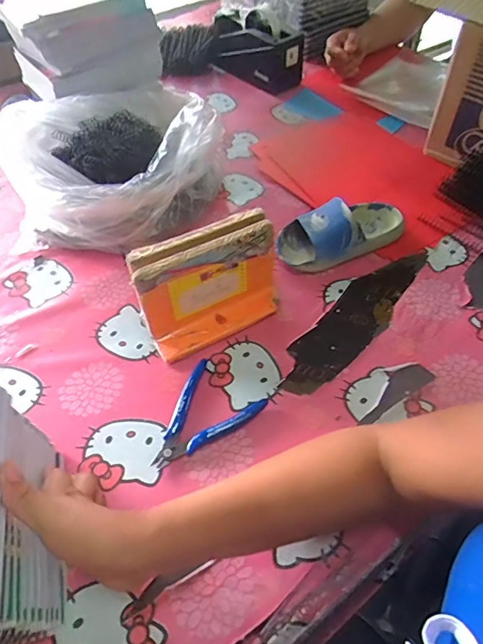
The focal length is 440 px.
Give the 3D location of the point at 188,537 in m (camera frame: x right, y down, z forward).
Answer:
(-0.037, 0.150, 0.309)

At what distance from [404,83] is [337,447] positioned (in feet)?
3.233

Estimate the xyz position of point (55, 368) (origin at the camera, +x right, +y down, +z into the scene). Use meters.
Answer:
(-0.209, 0.052, 0.498)

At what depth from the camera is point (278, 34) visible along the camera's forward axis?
83.6 cm

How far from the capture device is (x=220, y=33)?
36.50 inches

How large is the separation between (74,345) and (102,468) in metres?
0.157

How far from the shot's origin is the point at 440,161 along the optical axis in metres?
0.706

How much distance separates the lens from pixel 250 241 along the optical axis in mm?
472

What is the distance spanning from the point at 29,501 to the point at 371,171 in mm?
758

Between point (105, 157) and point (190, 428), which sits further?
point (105, 157)

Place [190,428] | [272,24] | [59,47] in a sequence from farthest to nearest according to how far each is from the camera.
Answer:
1. [272,24]
2. [59,47]
3. [190,428]

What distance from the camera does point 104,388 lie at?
18.96 inches

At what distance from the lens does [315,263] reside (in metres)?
0.551

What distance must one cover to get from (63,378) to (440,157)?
0.639m

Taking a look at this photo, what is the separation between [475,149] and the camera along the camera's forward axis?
2.134 feet

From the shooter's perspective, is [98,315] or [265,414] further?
[98,315]

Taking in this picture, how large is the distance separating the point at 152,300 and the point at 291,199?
1.011 ft

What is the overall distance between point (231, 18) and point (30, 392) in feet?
2.816

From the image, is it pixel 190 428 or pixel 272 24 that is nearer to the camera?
pixel 190 428

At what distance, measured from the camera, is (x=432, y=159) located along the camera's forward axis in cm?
70.9

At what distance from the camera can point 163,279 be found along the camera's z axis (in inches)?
17.71

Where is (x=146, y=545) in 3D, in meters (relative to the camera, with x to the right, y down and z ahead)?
(-0.063, 0.149, 0.296)

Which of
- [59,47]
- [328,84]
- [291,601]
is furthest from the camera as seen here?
[328,84]
